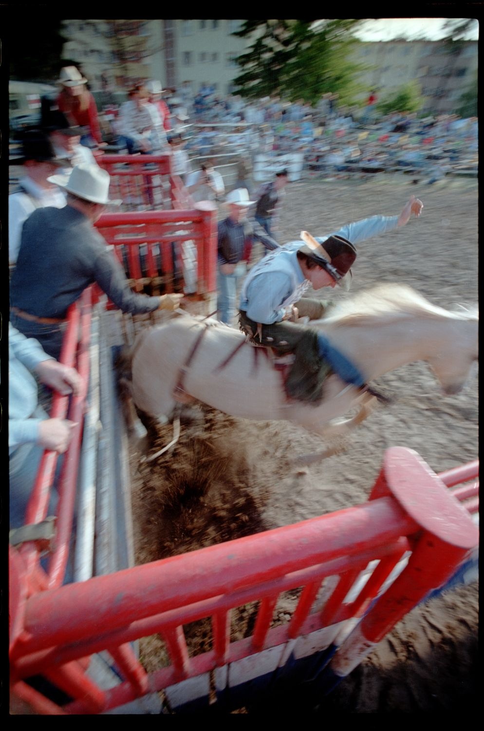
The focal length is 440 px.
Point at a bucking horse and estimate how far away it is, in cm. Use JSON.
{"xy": [262, 375], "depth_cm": 262.7}
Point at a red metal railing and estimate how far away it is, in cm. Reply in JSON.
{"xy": [251, 579], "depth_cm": 127.0}
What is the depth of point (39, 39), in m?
1.658
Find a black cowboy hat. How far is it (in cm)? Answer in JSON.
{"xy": [331, 256], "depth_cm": 214.8}
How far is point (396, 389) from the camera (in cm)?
276.7
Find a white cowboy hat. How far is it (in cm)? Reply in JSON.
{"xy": [87, 183], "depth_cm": 209.0}
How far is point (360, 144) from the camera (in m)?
2.087
